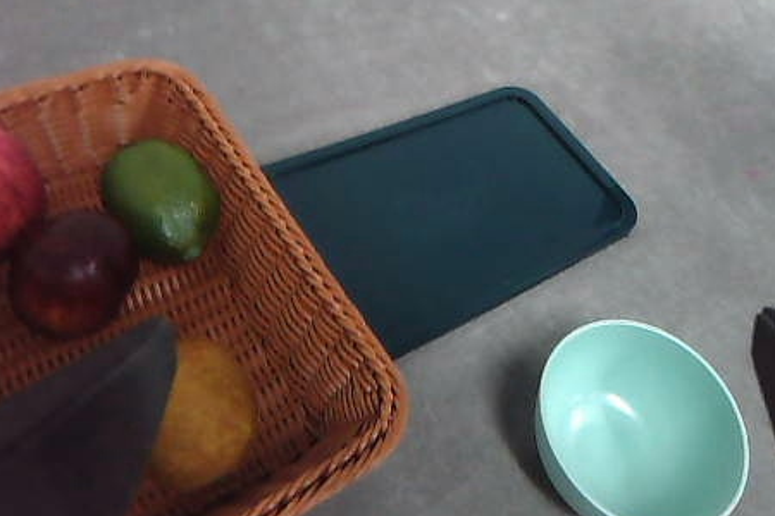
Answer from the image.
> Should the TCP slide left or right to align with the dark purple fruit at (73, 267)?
Left.
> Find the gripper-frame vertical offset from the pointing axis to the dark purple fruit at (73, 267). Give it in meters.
Down 0.120 m.
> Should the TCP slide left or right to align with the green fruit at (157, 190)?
Left.
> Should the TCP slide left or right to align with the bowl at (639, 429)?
Right.
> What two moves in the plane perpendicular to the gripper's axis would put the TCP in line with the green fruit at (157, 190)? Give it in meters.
Left 0.173 m, down 0.104 m.
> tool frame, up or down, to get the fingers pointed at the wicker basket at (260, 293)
Down.
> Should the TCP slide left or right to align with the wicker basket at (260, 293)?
Left.
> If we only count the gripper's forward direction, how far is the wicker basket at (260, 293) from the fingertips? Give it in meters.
0.285 m.
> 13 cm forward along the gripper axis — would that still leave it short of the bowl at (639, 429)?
Yes.
